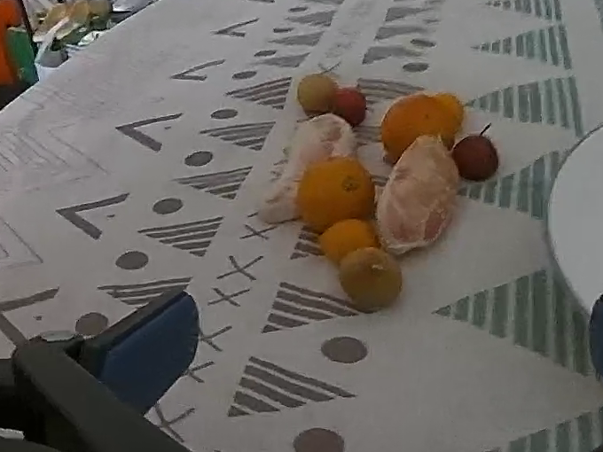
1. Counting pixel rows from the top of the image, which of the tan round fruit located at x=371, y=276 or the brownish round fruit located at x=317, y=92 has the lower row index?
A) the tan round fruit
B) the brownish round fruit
B) the brownish round fruit
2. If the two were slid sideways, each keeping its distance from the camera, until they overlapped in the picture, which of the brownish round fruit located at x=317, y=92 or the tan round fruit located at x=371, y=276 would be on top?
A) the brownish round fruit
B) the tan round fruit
B) the tan round fruit
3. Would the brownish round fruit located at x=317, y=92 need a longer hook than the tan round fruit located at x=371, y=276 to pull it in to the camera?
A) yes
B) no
A) yes
